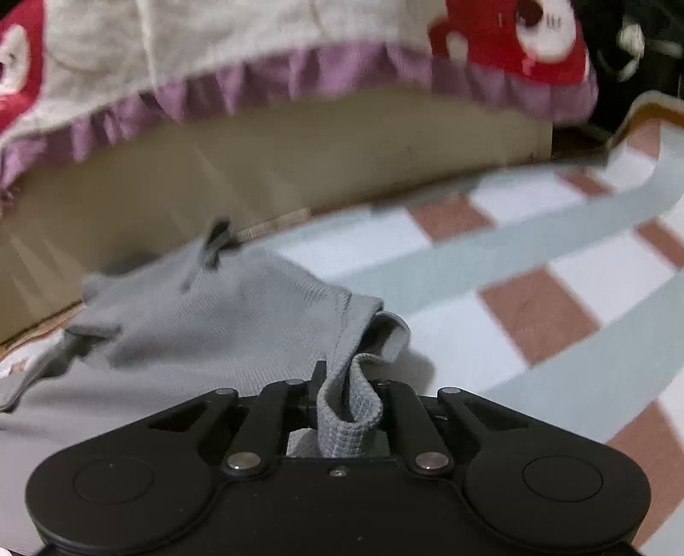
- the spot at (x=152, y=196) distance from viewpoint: 29cm
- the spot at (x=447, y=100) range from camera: 28cm
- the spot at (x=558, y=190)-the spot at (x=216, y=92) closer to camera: the spot at (x=216, y=92)
